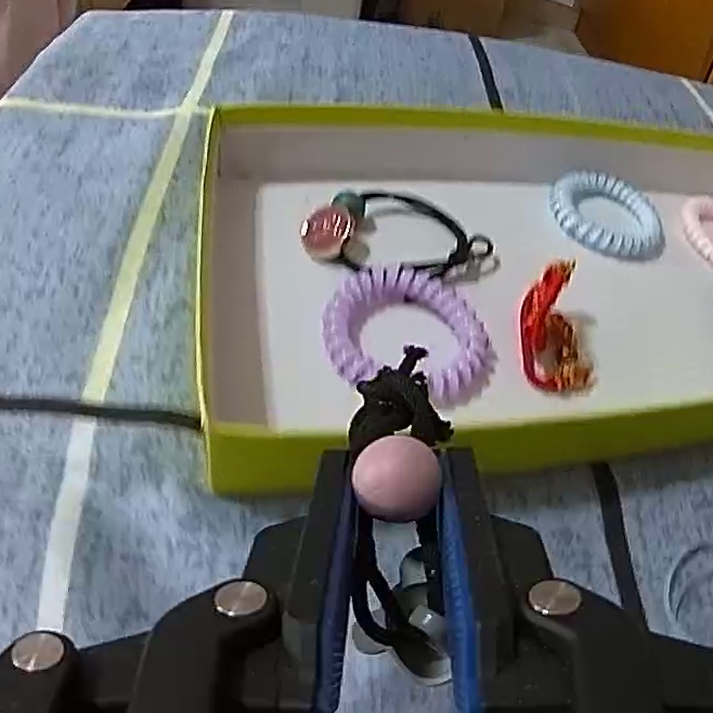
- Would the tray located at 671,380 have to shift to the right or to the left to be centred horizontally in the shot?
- Left.
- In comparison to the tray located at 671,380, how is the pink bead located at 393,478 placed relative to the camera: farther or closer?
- Closer.
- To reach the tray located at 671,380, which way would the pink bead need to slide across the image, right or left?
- Right.
